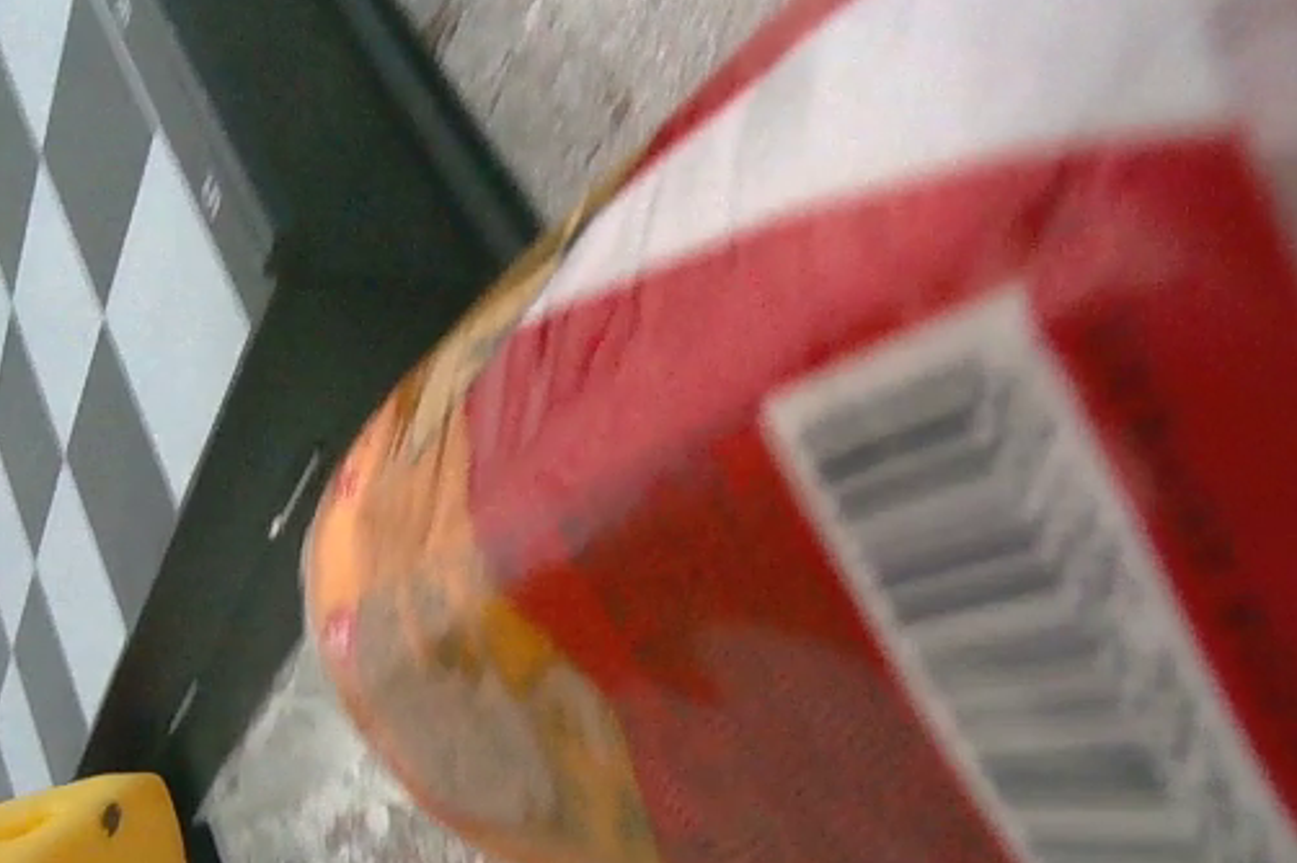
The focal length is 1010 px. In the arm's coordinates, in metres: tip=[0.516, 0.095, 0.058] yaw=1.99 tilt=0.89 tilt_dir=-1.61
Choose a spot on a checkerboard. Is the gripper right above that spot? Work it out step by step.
Checkerboard: at (83, 298)
Where the gripper would land: (640, 817)
Gap right in the image ~ -0.130 m
Gap up in the image ~ 0.053 m
Image right, in the arm's axes = (cos(yaw), sin(yaw)) = (cos(1.99), sin(1.99)) = (-0.407, 0.913)
Image up, in the arm's axes = (-sin(yaw), cos(yaw)) = (-0.913, -0.407)
Move = gap right * image right + gap up * image up = -0.130 * (-0.407, 0.913) + 0.053 * (-0.913, -0.407) = (0.005, -0.140) m
Target = tip + move = (0.516, 0.095) + (0.005, -0.140) = (0.521, -0.045) m
Distance to move = sqrt(0.005**2 + (-0.140)**2) = 0.140 m
Lined up (within 0.02 m)? 0.140 >= 0.02, so no
